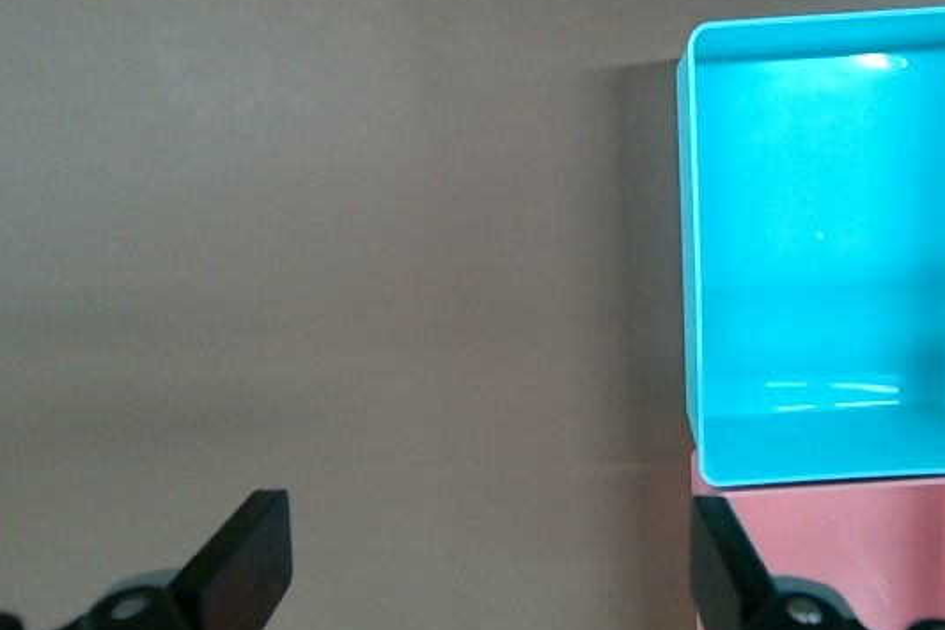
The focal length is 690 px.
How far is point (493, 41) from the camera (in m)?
0.532
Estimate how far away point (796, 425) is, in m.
0.559
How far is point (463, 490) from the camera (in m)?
0.599
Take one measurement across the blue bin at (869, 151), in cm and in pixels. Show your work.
Real span ≈ 31.7 cm
Edge pixels: (870, 13), (883, 476)
Apparent span = √((883 - 870)² + (476 - 13)²) = 463 px
